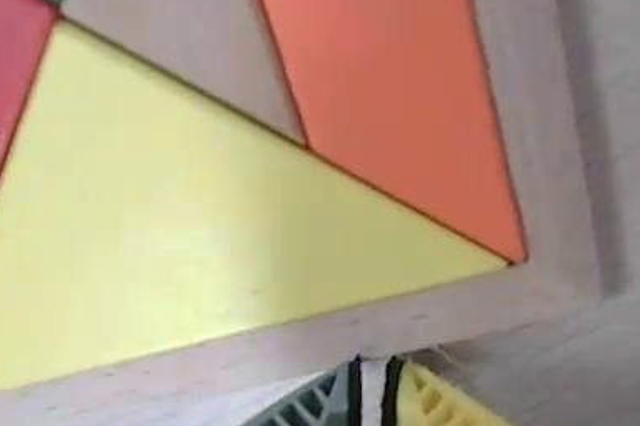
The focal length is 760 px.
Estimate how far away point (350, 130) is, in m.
0.106
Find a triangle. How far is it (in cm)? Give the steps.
Pixel: (155, 223)
Endpoints: (148, 65), (214, 337)
Apparent size = sqrt((214 - 148)^2 + (337 - 65)^2) = 280 px
True size ≈ 4.2 cm
Distance = focal length * true size / apparent size = 760 * 4.2 / 280 = 11.4 cm
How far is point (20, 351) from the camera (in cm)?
12.2
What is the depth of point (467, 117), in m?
0.106
